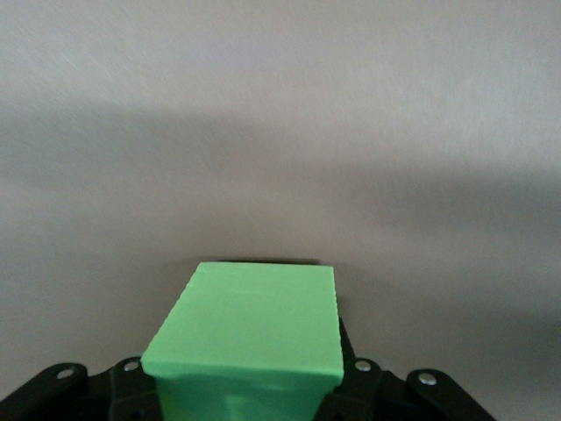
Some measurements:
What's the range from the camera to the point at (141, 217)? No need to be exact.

approx. 16 cm

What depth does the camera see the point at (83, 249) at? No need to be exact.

approx. 16 cm

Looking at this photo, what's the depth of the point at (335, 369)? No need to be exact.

approx. 10 cm

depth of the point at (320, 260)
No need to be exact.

approx. 16 cm

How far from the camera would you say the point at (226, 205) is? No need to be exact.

approx. 15 cm

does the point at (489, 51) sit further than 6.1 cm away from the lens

yes

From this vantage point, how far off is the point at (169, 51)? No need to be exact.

approx. 14 cm

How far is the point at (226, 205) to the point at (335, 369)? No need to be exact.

approx. 8 cm

